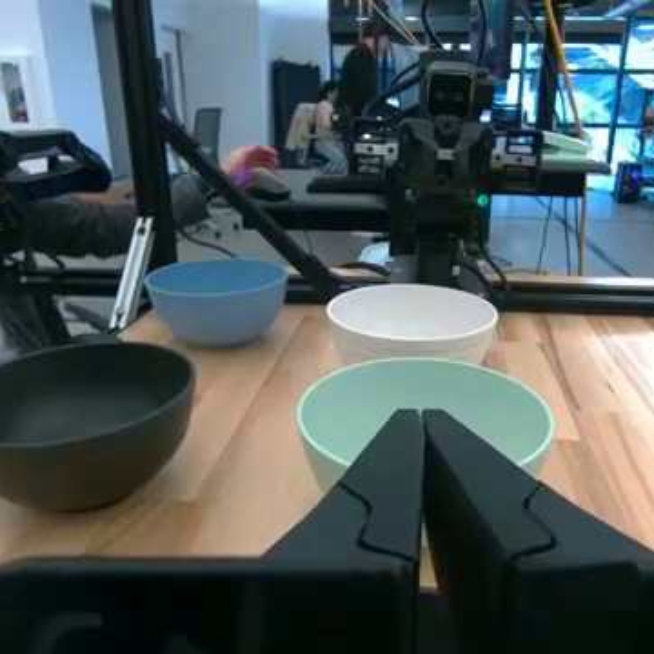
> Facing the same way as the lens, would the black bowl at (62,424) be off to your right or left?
left
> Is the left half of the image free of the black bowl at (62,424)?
no
